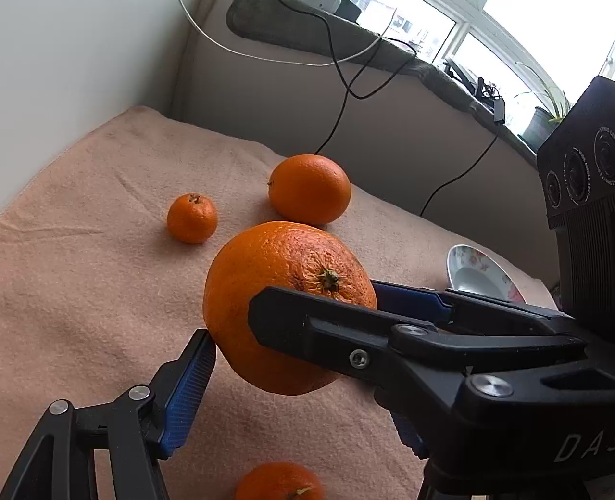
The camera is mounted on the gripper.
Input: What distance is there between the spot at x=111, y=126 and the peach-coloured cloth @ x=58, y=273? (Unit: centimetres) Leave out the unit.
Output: 19.6
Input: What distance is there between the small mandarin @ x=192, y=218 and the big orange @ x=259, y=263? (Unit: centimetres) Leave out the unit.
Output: 11.2
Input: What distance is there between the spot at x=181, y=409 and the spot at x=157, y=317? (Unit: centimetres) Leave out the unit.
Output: 9.7
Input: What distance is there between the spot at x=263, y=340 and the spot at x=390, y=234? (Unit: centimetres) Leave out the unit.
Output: 26.9
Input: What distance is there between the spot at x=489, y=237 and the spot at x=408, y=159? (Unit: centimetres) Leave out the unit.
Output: 30.1
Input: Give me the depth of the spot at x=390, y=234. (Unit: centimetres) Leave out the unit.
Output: 32.6
